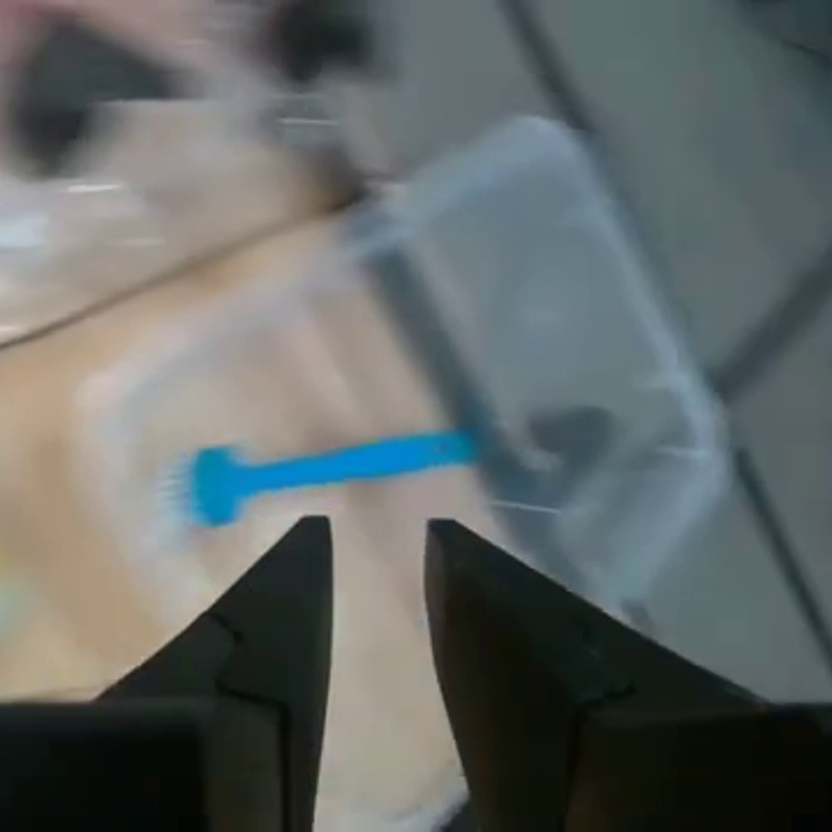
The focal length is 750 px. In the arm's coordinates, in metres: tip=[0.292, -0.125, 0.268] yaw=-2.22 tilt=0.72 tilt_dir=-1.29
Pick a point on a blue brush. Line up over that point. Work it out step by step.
Blue brush: at (320, 470)
Going straight down, the gripper lands at: (49, 563)
Gap right in the picture ≈ 0.138 m
Gap up in the picture ≈ 0.052 m
Picture right, in the arm's axes = (cos(yaw), sin(yaw)) = (cos(-2.22), sin(-2.22)) = (-0.605, -0.797)
Picture up, in the arm's axes = (-sin(yaw), cos(yaw)) = (0.797, -0.605)
Move = gap right × picture right + gap up × picture up = 0.138 × (-0.605, -0.797) + 0.052 × (0.797, -0.605) = (-0.042, -0.141) m
Target = tip + move = (0.292, -0.125) + (-0.042, -0.141) = (0.250, -0.266) m
Length of the move = √((-0.042)² + (-0.141)²) = 0.147 m
Already lined up (within 0.02 m)? 0.147 ≥ 0.02, so no
